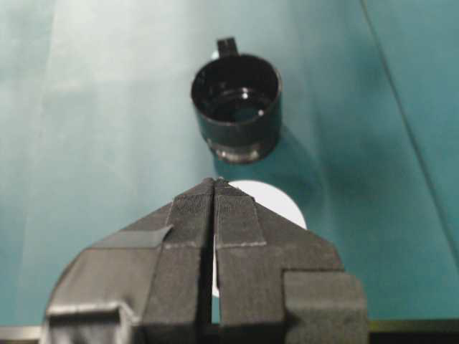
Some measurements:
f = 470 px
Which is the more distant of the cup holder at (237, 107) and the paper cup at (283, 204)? The cup holder.
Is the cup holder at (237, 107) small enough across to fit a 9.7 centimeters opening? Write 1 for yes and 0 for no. 1
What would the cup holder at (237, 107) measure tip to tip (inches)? 4.1 inches.
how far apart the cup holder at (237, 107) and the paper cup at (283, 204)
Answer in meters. 0.144 meters.
